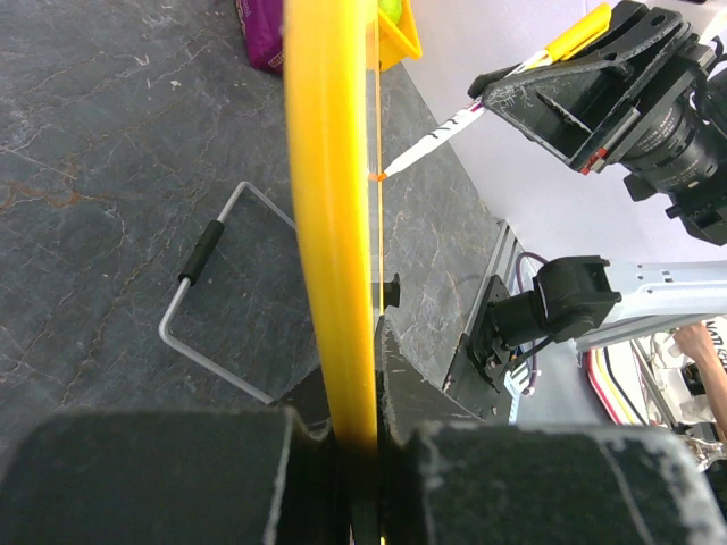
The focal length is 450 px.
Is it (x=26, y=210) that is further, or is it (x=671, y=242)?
(x=671, y=242)

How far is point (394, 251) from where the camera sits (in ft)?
1.578

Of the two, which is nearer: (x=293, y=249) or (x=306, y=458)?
(x=306, y=458)

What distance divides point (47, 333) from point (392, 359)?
0.586 ft

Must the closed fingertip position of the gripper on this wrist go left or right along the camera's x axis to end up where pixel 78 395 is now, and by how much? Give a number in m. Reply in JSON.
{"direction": "left", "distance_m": 0.133}

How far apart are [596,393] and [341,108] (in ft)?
3.115

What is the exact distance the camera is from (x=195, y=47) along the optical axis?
0.358 m

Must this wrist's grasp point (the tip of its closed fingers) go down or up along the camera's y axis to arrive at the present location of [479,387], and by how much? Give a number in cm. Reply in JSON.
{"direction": "down", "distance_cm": 11.0}

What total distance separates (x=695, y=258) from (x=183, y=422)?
94.2cm

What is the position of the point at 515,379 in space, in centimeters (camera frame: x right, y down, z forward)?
(19.0, 14.0, 58.4)

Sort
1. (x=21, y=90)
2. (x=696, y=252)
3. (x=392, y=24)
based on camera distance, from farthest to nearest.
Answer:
1. (x=696, y=252)
2. (x=392, y=24)
3. (x=21, y=90)

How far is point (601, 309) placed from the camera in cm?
49.2

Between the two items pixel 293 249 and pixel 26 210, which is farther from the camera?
pixel 293 249

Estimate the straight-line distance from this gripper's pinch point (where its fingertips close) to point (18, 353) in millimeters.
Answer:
158

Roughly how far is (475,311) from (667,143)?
314mm

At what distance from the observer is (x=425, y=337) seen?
0.459 m

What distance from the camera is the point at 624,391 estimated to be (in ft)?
3.128

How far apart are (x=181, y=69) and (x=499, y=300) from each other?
17.71 inches

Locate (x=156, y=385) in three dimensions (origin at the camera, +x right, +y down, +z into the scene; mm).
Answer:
(-113, 59, 233)

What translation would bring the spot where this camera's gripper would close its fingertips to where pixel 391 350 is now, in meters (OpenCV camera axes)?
(0.008, 0.002, -0.025)

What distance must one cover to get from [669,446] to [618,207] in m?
0.843

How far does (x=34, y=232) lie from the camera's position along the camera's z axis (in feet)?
0.707

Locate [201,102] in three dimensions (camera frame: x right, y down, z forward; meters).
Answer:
(-0.129, -0.130, 0.338)

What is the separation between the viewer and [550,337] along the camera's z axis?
21.31 inches

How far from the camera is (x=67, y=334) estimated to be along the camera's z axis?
0.688ft

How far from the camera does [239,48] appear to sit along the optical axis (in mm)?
401

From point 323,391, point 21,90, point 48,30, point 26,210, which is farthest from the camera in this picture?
point 48,30
